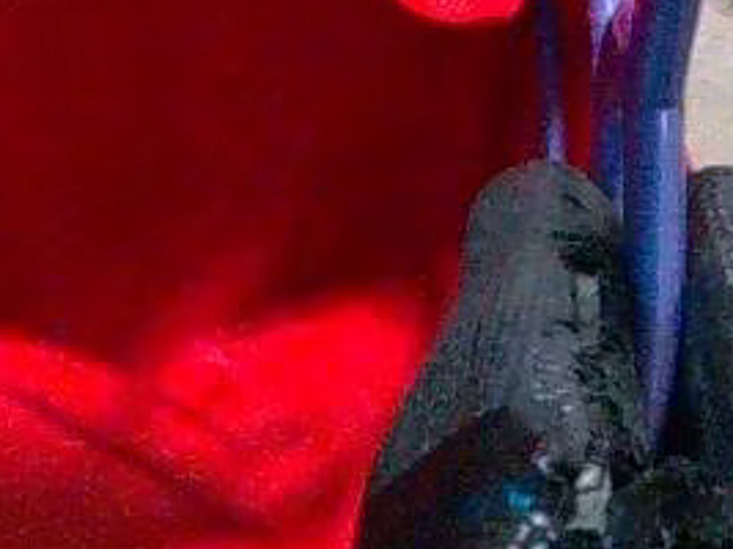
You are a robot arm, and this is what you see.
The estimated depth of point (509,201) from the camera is 8.3 cm.
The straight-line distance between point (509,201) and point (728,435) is 2.5 cm.
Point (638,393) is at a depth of 6.9 cm.
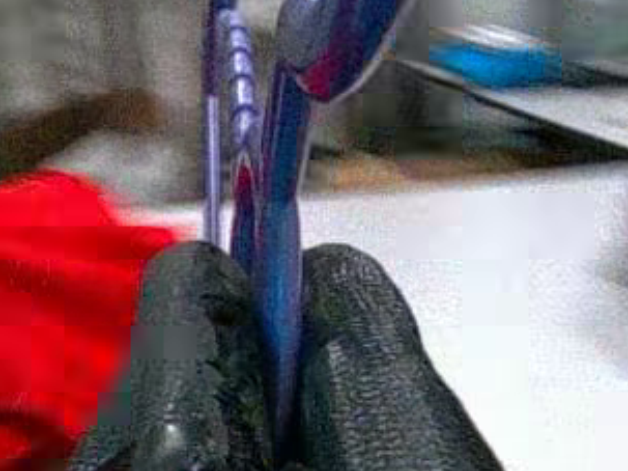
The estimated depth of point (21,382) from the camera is 31.0 cm.
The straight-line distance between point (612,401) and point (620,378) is 3.1 cm.
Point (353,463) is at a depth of 6.3 cm.
